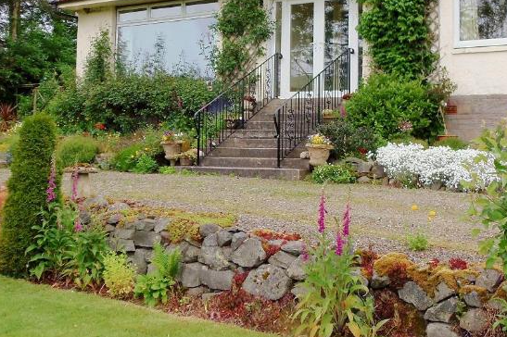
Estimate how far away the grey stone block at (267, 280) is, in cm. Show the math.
Endpoints: (242, 283), (291, 283)
Real span: about 36.0 cm
Span in the image = 291 - 242 = 49 px
Focal length: about 570 px
Distance = focal length * real span / span in the image = 570 * 36.0 / 49 = 418.8 cm
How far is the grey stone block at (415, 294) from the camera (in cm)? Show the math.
Endpoints: (402, 286), (425, 310)
Real span: about 21.6 cm
Span in the image = sqrt((425 - 402)^2 + (310 - 286)^2) = 33 px
Distance = focal length * real span / span in the image = 570 * 21.6 / 33 = 373.1 cm
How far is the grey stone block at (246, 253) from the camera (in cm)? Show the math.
Endpoints: (261, 241), (238, 266)
Real span: about 26.5 cm
Span in the image = sqrt((261 - 238)^2 + (266 - 241)^2) = 34 px
Distance = focal length * real span / span in the image = 570 * 26.5 / 34 = 444.3 cm
